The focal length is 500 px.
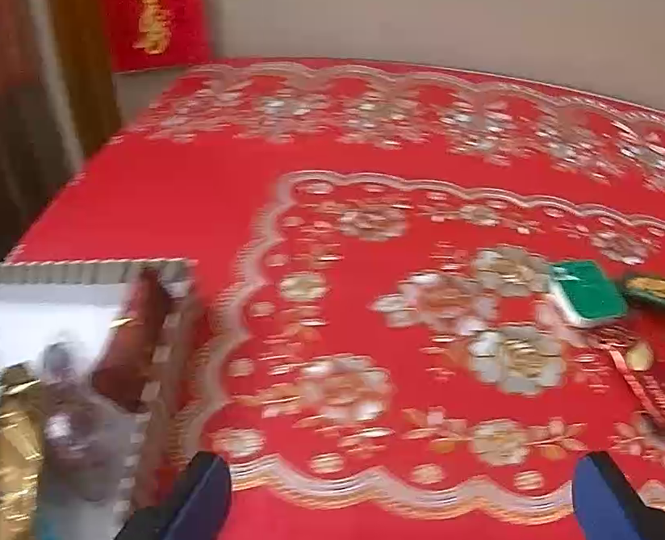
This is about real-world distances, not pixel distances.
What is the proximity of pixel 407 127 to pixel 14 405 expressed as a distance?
422 mm

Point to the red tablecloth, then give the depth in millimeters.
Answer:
(405,522), 206 millimeters

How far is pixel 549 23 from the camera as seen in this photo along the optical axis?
1.843 feet

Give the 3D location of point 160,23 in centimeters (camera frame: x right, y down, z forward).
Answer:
(-26.1, -36.4, 63.8)

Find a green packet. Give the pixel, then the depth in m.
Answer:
[586,293], 0.291 m

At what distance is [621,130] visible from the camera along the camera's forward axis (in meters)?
0.52

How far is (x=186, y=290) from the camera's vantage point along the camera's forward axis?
271 mm

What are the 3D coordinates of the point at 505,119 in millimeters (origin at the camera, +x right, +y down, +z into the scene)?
(188, -173, 515)

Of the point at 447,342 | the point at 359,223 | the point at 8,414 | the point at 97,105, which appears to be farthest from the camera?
the point at 97,105

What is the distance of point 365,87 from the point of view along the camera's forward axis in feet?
1.86

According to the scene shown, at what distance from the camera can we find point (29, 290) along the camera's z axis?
0.30m

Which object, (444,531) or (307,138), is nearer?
(444,531)

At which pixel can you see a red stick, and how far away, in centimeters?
(656, 389), 24.2 centimeters

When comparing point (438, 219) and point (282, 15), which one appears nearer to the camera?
point (438, 219)

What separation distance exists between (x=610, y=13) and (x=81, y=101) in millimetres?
764

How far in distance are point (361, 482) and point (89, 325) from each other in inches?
7.82

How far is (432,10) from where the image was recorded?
588 mm

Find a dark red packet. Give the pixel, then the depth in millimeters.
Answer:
(134, 345), 238 millimeters

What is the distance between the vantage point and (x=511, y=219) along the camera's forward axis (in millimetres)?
376

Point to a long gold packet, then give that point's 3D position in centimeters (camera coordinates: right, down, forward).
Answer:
(14, 466), at (-14.8, 8.1, 17.8)

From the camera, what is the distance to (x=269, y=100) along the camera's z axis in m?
0.54

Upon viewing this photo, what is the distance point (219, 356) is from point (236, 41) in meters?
0.54
